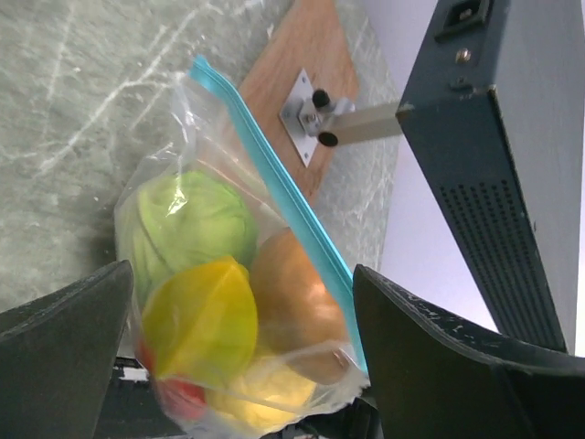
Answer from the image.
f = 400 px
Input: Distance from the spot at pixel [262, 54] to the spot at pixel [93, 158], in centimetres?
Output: approx 26.7 centimetres
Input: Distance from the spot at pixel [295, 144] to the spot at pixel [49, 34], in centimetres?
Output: approx 33.6 centimetres
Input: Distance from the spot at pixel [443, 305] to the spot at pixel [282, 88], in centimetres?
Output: approx 61.7 centimetres
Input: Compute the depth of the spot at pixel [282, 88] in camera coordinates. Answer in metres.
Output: The depth is 0.519 metres.
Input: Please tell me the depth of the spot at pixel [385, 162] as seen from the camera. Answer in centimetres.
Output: About 97.3 centimetres from the camera.
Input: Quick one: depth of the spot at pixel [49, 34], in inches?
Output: Roughly 10.5 inches.
